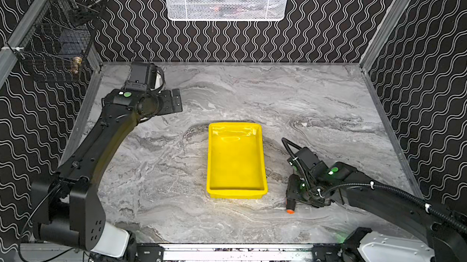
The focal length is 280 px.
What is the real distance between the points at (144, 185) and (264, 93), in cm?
56.9
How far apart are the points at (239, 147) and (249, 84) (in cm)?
28.9
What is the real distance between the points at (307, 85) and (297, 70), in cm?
8.8
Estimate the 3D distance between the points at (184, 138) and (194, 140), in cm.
3.7
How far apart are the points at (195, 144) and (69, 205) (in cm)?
58.5
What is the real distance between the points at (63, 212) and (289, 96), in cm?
87.6
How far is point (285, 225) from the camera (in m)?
0.822
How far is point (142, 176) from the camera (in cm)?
91.4
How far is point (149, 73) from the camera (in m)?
0.670
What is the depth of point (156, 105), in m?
0.722
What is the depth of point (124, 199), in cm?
86.7
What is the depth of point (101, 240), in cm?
54.3
